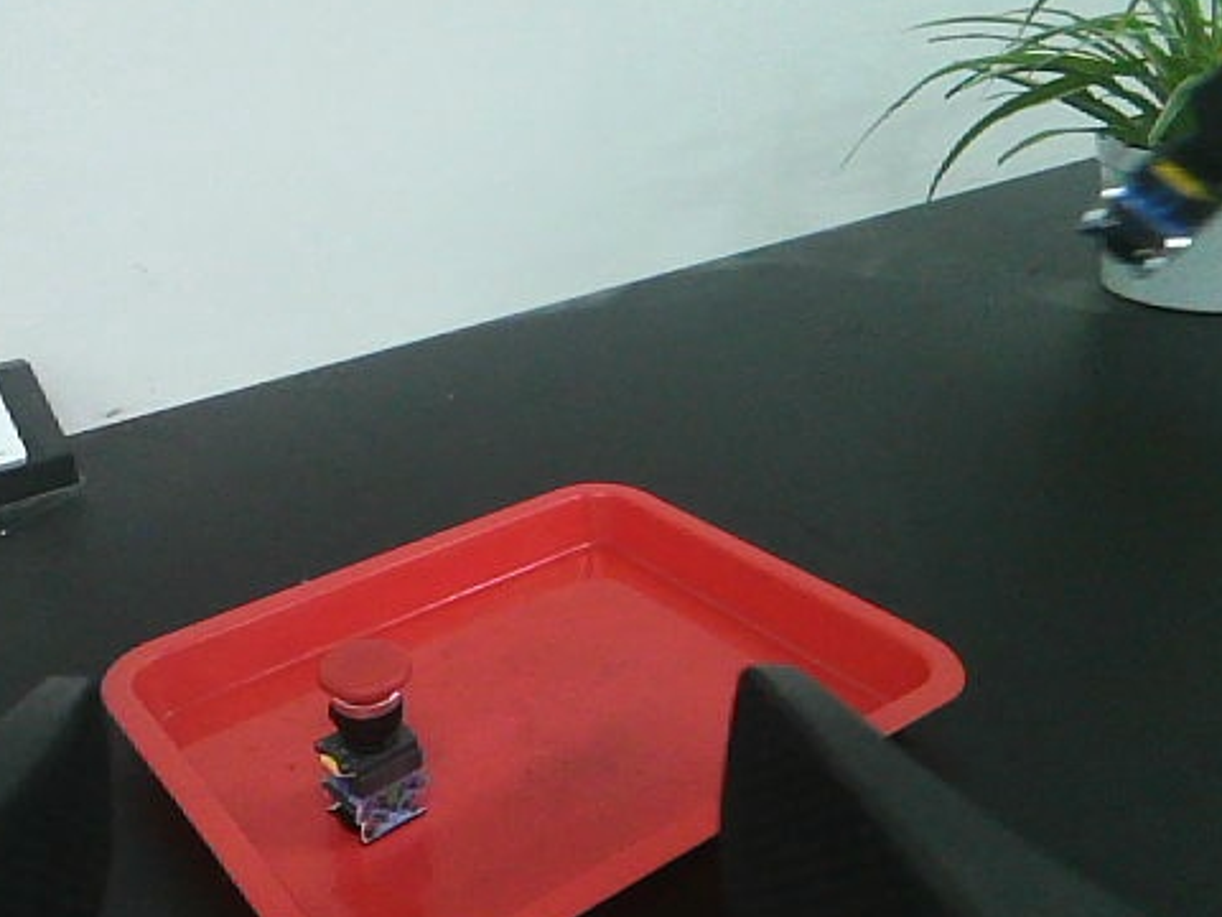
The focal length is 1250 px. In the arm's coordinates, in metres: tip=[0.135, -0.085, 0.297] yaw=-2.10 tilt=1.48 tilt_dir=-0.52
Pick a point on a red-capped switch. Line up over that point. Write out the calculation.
Red-capped switch: at (365, 742)
Going straight down, the gripper lands: below the picture
Offset right in the picture ≈ -0.028 m
Offset up in the picture ≈ 0.306 m
Picture right, in the arm's axes = (cos(yaw), sin(yaw)) = (cos(-2.10), sin(-2.10)) = (-0.505, -0.863)
Picture up, in the arm's axes = (-sin(yaw), cos(yaw)) = (0.863, -0.505)
Move = offset right × picture right + offset up × picture up = -0.028 × (-0.505, -0.863) + 0.306 × (0.863, -0.505) = (0.278, -0.130) m
Target = tip + move = (0.135, -0.085) + (0.278, -0.130) = (0.413, -0.215) m
Distance to move = √(0.278² + (-0.130)²) = 0.307 m
Lined up to begin with (within 0.02 m)? 0.307 ≥ 0.02, so no
